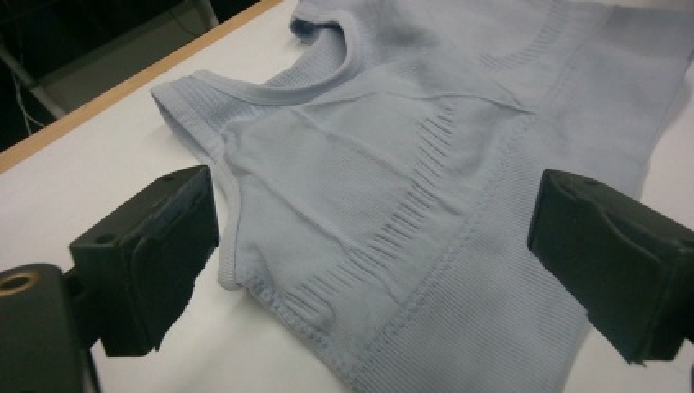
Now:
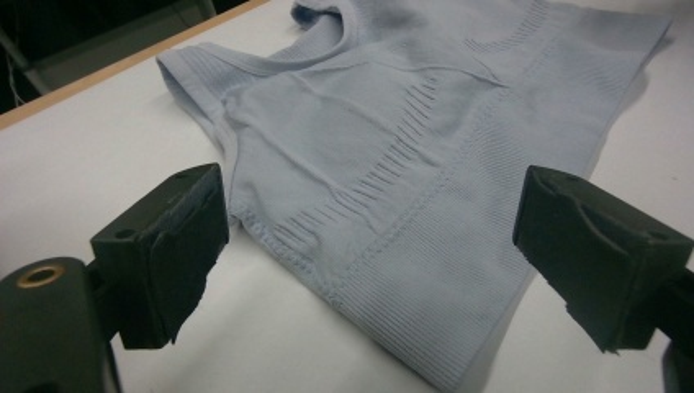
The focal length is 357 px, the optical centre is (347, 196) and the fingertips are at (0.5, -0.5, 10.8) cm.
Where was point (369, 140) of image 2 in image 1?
[382, 186]
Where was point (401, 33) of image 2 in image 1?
[410, 53]
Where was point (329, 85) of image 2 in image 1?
[335, 121]
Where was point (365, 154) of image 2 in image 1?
[379, 203]
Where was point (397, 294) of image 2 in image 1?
[424, 382]
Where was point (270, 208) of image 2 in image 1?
[279, 274]
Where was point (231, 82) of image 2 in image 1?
[230, 114]
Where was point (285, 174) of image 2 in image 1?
[293, 229]
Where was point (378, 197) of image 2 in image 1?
[397, 255]
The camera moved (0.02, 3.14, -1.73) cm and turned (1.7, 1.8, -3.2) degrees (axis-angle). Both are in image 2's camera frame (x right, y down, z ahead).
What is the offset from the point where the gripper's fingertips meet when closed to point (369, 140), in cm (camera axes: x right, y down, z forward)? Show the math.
Match in image 1: (382, 186)
Lens distortion: small
Corrected for the turn = (382, 186) rotated by (-1.7, -1.8, 3.2) degrees = (371, 198)
Shift in y = 198 - 140 = 58 px
Pixels from centre = 198 - 196 = 2 px
Depth = (focal length * move down - pixels from centre * move ahead) / shift = (357 * 3.14 - 2 * (-1.73)) / 58 = (1120.98 - (-3.46)) / 58 = 1124.44 / 58 = 19.4 cm
Right of the camera = (x - centre x) * depth / focal length = (369 - 347) * 19.4 / 357 = 1.2 cm
Down from the camera = (y - centre y) * depth / focal length = (140 - 196) * 19.4 / 357 = -3.0 cm
Offset = (right, down, depth) - fingertips = (1.2, -3.0, 19.4) - (0.5, -0.5, 10.8) = (0.7, -2.5, 8.6) cm
If I closed now, would that point be between the fingertips? no
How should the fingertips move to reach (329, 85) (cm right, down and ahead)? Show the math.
Match in image 1: (335, 121)
Lens distortion: small
Corrected for the turn = (335, 121) rotated by (-1.7, -1.8, 3.2) degrees = (328, 131)
Shift in y = 131 - 85 = 46 px
Pixels from centre = 131 - 196 = -65 px
Depth = (focal length * move down - pixels from centre * move ahead) / shift = (357 * 3.14 - (-65) * (-1.73)) / 46 = (1120.98 - 112.45) / 46 = 1008.53 / 46 = 21.9 cm
Right of the camera = (x - centre x) * depth / focal length = (329 - 347) * 21.9 / 357 = -1.1 cm
Down from the camera = (y - centre y) * depth / focal length = (85 - 196) * 21.9 / 357 = -6.8 cm
Offset = (right, down, depth) - fingertips = (-1.1, -6.8, 21.9) - (0.5, -0.5, 10.8) = (-1.6, -6.3, 11.1) cm
If I closed now, would that point be between the fingertips? no
